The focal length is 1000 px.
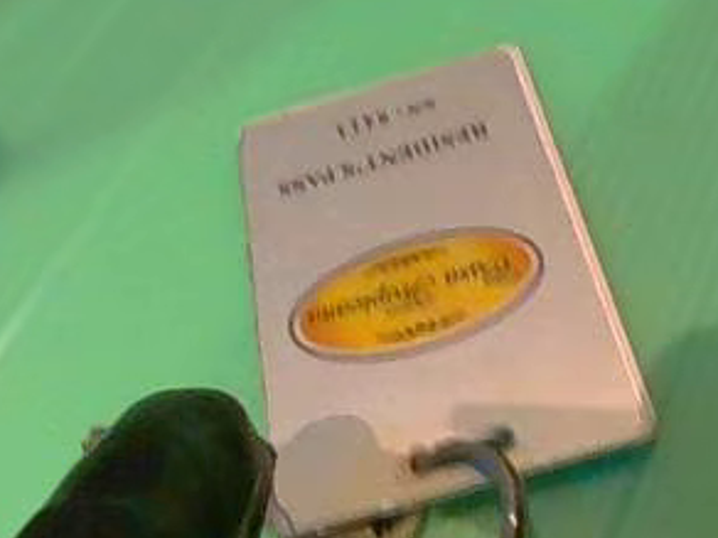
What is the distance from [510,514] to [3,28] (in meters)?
0.149

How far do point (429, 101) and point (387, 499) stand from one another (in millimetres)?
67

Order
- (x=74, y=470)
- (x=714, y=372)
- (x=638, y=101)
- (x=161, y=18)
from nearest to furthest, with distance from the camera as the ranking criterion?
(x=74, y=470)
(x=714, y=372)
(x=638, y=101)
(x=161, y=18)

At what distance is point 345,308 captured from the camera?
138 mm

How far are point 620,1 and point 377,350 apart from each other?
0.074 m

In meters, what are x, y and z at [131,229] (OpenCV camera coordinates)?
(-0.035, -0.006, 0.165)

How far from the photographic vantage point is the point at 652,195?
13.6cm

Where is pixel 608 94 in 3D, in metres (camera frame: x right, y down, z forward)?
(0.038, -0.027, 0.150)

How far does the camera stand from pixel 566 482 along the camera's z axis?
0.116 m

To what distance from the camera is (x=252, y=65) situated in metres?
0.180

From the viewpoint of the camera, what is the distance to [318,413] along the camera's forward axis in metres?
0.128

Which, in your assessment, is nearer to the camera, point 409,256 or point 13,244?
point 409,256

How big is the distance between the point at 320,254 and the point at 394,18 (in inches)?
2.08

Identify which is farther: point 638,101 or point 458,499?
point 638,101

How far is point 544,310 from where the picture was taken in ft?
0.417

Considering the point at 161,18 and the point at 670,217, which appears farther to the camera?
the point at 161,18

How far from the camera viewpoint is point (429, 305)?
13.3cm

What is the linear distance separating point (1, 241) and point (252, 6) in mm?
61

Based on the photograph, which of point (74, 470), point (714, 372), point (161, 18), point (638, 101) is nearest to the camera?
point (74, 470)

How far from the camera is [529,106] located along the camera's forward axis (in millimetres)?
151

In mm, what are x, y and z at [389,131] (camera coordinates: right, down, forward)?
(5, -21, 156)

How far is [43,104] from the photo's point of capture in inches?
7.56

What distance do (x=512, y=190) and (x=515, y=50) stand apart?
0.099ft
